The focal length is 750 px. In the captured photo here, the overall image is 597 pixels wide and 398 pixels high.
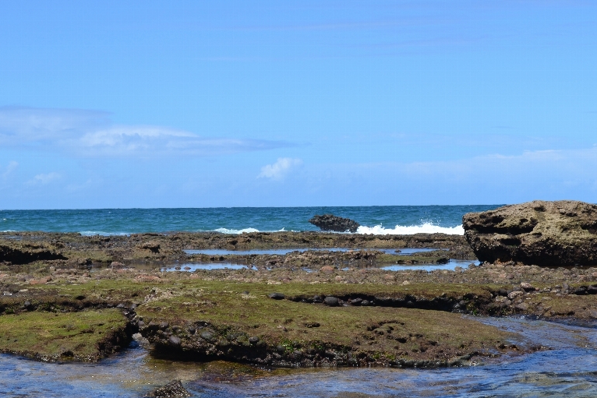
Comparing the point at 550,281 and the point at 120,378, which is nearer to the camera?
the point at 120,378

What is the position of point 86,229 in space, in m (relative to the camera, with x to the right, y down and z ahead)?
(-17.44, 2.51, 62.48)

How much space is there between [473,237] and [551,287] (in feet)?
30.2

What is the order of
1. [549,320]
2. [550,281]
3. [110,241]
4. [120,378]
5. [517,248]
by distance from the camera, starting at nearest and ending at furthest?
[120,378] < [549,320] < [550,281] < [517,248] < [110,241]

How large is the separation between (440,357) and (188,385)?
134 inches

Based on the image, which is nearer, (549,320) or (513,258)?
(549,320)

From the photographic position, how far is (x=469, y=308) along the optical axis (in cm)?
1311

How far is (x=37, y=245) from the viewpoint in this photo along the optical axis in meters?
26.2

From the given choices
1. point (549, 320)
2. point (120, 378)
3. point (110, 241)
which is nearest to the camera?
point (120, 378)

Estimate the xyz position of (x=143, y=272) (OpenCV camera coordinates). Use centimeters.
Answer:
(-361, 173, 1763)

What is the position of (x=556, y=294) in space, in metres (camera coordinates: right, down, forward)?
(5.00, 1.84, 14.39)

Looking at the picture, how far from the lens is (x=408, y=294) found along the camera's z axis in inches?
508

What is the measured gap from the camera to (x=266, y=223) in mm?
71410

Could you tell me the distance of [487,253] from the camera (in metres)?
23.7

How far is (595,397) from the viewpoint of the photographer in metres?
8.16

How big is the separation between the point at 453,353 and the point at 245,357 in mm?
2797

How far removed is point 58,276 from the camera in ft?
55.3

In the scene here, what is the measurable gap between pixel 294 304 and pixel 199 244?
2693 centimetres

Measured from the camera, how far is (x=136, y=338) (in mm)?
11366

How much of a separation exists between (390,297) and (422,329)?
2112mm

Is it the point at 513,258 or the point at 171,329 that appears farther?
the point at 513,258

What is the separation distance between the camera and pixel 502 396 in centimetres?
828

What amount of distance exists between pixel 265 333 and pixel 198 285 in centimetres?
371
